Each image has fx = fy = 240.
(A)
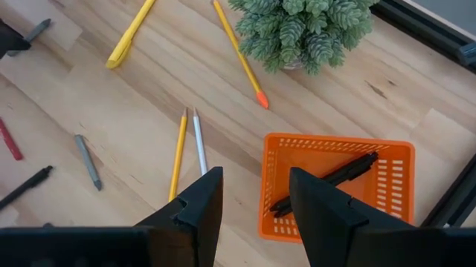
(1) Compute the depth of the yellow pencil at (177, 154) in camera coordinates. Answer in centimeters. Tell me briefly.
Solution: About 33.0 centimetres.
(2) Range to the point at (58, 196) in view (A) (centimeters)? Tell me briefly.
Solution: Looks like 35.0 centimetres.
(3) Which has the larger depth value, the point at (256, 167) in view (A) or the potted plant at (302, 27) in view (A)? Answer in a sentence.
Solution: It's the point at (256, 167) in view (A).
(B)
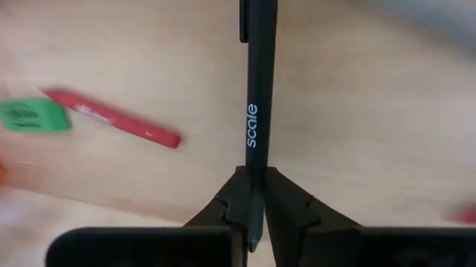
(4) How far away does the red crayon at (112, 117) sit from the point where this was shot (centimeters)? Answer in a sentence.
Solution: The depth is 13.5 centimetres.
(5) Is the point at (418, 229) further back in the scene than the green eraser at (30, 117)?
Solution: no
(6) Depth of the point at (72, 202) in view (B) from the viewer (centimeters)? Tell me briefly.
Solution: Depth: 18.3 centimetres.
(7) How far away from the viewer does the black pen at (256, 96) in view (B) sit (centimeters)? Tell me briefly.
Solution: Maybe 8.5 centimetres.
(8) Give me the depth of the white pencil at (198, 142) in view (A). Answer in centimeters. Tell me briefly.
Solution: 32.6 centimetres, roughly.
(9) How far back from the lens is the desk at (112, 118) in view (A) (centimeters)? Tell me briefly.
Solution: Looks like 35.1 centimetres.
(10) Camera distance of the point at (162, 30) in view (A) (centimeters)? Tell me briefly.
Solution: 35.4 centimetres or so.
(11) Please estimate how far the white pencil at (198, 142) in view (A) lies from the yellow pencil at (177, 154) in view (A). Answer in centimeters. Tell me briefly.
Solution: Straight line: 3.4 centimetres.
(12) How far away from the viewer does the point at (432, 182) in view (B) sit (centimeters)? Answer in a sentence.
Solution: Its depth is about 10.5 centimetres.
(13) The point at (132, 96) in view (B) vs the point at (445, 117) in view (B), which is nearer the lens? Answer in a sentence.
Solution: That's the point at (445, 117) in view (B).
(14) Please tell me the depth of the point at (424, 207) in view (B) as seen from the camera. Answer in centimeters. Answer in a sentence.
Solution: Its depth is about 11.0 centimetres.
